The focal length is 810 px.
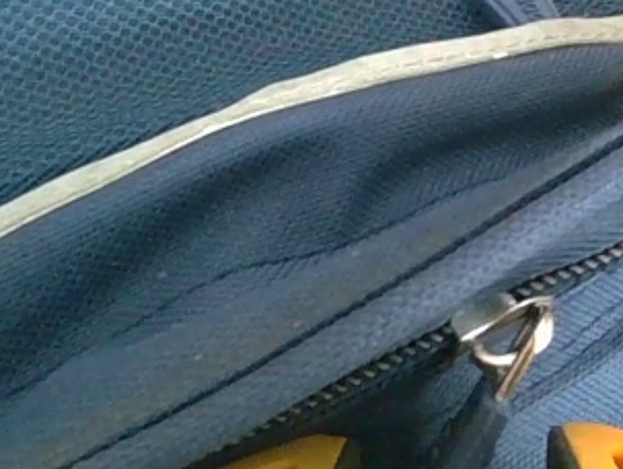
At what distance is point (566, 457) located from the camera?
0.081 metres

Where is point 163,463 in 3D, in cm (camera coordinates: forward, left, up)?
(7.5, 1.3, -2.0)

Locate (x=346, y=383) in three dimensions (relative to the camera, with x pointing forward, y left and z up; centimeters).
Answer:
(8.3, -0.4, -1.5)

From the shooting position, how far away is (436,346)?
3.46 inches

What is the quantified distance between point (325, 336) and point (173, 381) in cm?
1.4

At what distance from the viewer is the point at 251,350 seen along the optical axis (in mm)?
78

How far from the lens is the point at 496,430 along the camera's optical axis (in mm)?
90

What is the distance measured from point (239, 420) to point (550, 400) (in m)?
0.047

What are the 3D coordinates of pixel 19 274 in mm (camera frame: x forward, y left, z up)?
(108, 36, -5)

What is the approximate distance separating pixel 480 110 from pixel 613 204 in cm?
3.1

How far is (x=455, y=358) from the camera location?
9.2cm

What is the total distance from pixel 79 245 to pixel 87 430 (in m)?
0.038

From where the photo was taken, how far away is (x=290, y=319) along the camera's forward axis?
0.079 metres

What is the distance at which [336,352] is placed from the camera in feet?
0.257

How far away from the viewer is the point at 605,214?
84 mm

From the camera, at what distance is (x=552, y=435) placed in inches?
3.42

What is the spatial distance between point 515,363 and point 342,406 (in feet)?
0.065
